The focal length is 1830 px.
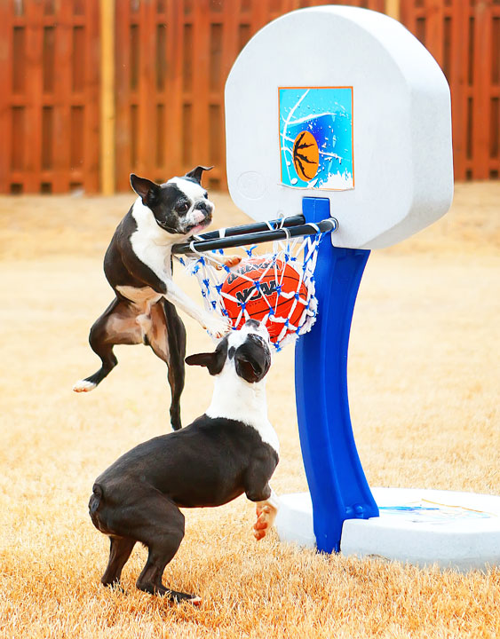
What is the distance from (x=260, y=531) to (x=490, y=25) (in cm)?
1877

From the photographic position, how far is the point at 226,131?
6.23 meters

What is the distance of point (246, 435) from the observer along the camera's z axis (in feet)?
17.1

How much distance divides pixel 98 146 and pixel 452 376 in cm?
1197

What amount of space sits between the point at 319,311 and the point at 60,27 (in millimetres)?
17521

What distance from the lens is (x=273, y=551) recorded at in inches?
243

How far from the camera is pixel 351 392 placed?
1135 centimetres

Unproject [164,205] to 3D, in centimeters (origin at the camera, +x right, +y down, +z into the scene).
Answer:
(-23, -31, 493)

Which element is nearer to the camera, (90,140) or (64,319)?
(64,319)

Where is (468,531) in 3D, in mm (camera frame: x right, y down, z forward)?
(682, 661, 5715)

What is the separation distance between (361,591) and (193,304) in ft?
3.68

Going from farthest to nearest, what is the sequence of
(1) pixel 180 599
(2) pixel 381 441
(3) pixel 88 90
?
(3) pixel 88 90 > (2) pixel 381 441 > (1) pixel 180 599

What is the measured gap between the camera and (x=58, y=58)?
75.0ft

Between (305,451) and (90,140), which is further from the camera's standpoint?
(90,140)

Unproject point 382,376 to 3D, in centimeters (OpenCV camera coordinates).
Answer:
(88, 38, 1213)

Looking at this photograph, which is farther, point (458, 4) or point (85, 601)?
point (458, 4)

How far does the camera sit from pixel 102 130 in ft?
75.7

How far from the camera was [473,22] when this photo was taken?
23406 mm

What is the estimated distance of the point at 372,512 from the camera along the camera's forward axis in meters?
6.11

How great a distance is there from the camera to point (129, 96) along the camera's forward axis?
23031 millimetres

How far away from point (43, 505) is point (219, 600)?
241cm

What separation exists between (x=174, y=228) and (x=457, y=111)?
18.9 m

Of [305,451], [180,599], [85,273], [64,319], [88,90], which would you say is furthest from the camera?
[88,90]
